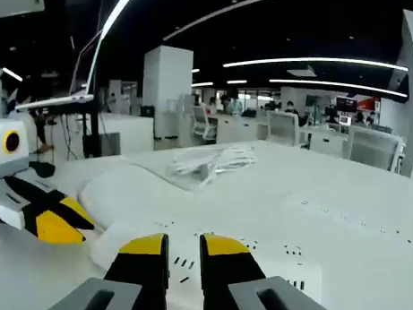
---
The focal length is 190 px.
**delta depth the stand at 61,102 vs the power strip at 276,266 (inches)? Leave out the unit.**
10.9

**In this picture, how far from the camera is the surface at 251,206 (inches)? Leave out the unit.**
11.4

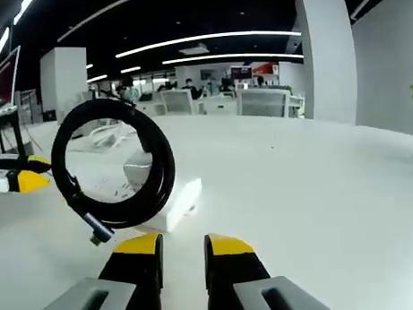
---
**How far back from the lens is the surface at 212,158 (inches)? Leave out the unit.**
15.3

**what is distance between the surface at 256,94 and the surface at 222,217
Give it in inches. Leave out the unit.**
55.4

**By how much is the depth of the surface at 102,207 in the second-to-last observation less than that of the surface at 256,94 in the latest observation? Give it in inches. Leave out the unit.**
46.9

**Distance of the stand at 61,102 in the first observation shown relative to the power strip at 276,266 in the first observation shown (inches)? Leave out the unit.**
25.4

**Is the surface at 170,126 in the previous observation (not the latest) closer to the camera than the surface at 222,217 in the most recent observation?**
No

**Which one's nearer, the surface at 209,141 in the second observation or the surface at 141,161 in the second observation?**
surface at 141,161 in the second observation

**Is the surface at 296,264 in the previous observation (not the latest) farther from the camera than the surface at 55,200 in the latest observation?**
No

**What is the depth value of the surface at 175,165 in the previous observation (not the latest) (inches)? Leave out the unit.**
15.9

